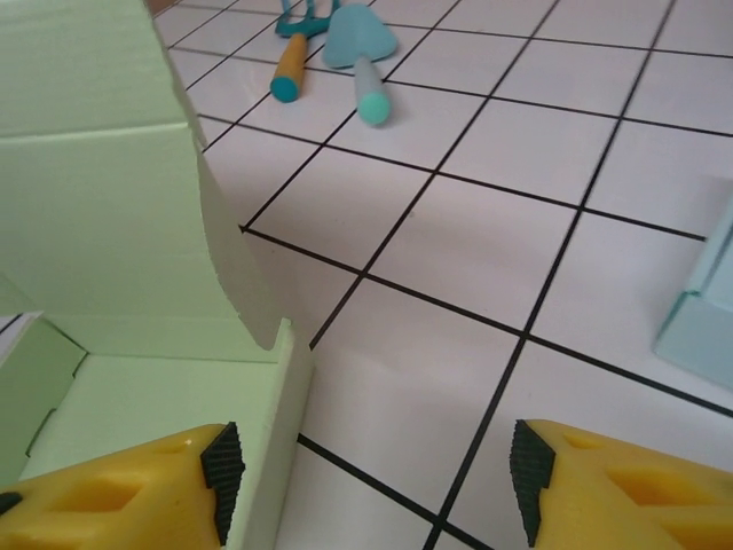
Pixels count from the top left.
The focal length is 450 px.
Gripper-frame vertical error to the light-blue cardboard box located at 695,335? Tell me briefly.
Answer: Move 0.037 m down.
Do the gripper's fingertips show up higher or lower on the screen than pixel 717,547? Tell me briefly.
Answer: The gripper's fingertips are higher in the picture.
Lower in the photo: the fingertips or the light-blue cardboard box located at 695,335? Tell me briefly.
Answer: In the photo, the fingertips appear lower than the light-blue cardboard box located at 695,335.
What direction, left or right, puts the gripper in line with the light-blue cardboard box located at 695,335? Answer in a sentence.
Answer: For alignment with the light-blue cardboard box located at 695,335, the direction of travel is right.
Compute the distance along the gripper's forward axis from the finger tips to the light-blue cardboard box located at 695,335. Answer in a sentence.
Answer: In the gripper's forward direction, the gap from the tips to the light-blue cardboard box located at 695,335 measures 0.097 m.
